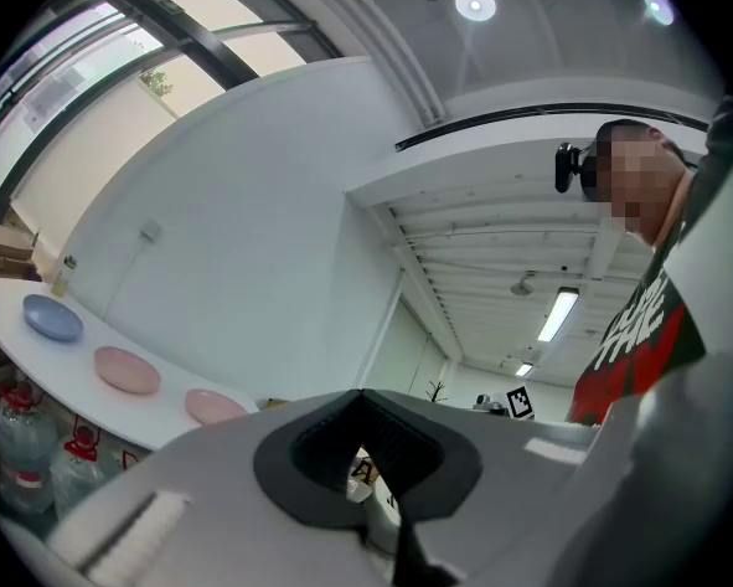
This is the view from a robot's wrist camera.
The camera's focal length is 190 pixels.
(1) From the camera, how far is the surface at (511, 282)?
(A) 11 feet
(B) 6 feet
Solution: B
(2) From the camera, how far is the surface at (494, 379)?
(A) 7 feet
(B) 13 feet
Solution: B
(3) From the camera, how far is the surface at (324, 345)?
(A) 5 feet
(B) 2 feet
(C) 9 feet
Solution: A
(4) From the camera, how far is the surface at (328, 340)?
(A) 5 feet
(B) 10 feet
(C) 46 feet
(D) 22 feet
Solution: A
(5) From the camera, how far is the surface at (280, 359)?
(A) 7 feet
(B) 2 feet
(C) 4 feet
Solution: C
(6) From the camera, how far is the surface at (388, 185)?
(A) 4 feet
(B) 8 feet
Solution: A
